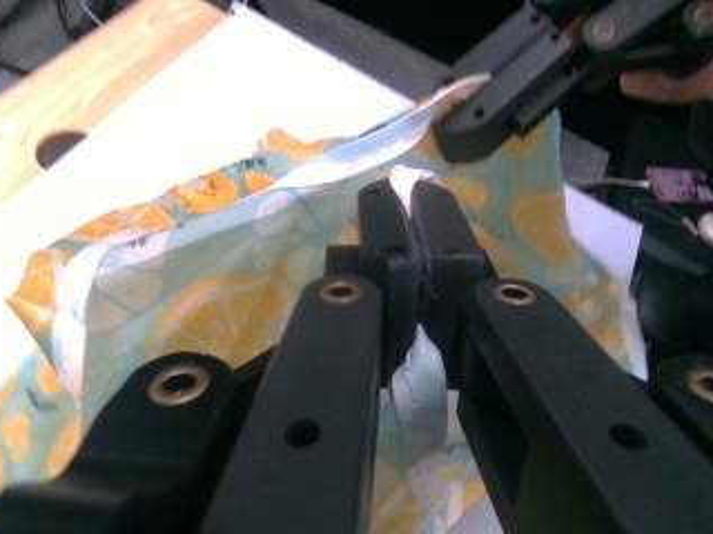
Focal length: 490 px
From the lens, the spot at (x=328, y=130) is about 19 in away.
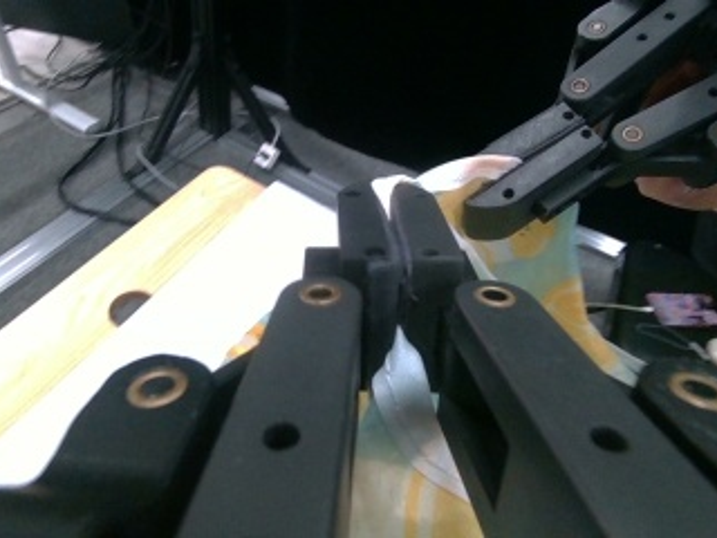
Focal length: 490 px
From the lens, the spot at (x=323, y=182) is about 66 in away.
